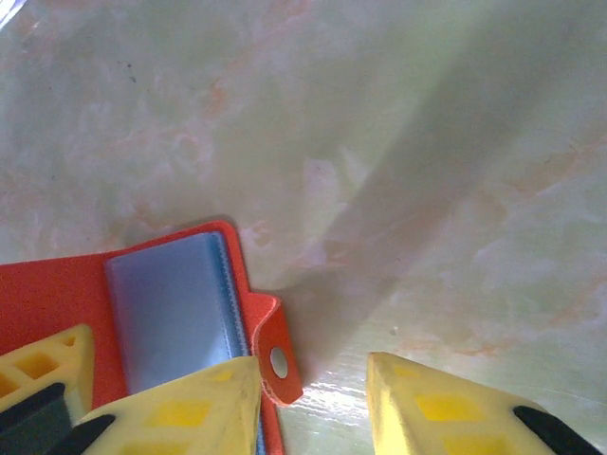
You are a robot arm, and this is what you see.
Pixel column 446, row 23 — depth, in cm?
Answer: 10.7 cm
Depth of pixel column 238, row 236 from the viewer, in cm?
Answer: 14.5 cm
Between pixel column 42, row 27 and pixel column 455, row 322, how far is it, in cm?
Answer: 24.8 cm
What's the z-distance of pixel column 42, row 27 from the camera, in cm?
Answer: 19.8 cm
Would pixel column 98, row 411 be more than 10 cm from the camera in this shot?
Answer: Nope
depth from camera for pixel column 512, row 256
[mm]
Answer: 102 mm
